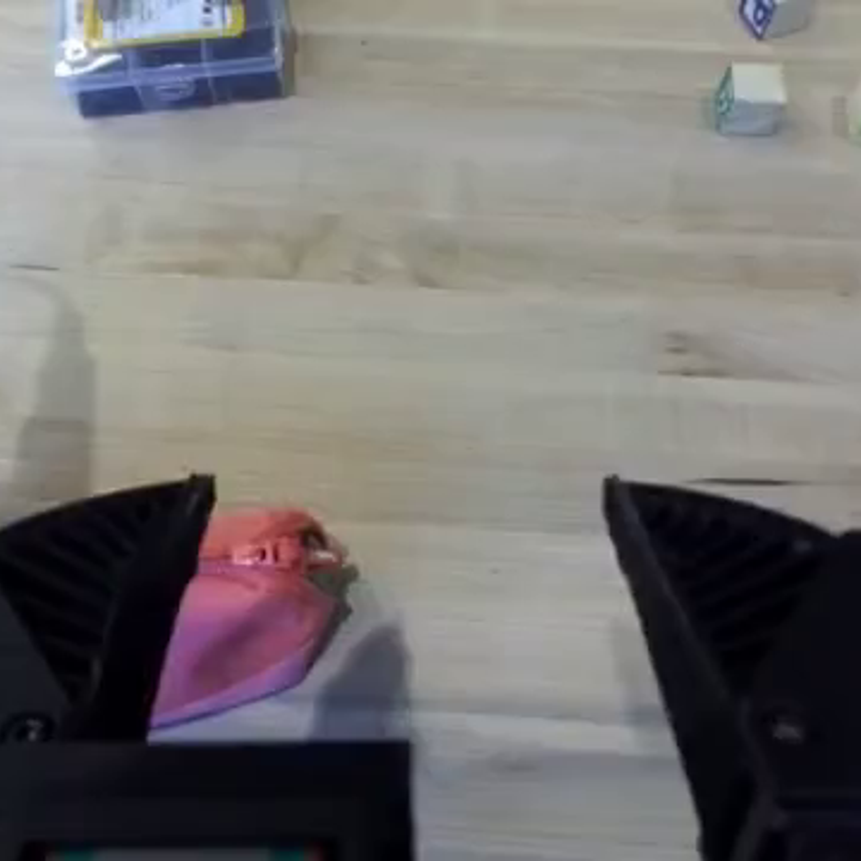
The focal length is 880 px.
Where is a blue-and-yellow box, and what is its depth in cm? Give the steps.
Position in the image: (171, 51)
Edge pixels: (58, 58), (292, 58)
Span in the image = 292 - 58 = 234 px
Real span ~ 13.7 cm
Depth = focal length * real span / span in the image = 880 * 13.7 / 234 = 51.5 cm
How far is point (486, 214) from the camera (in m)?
0.509
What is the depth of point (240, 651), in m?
0.366
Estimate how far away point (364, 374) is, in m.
0.472
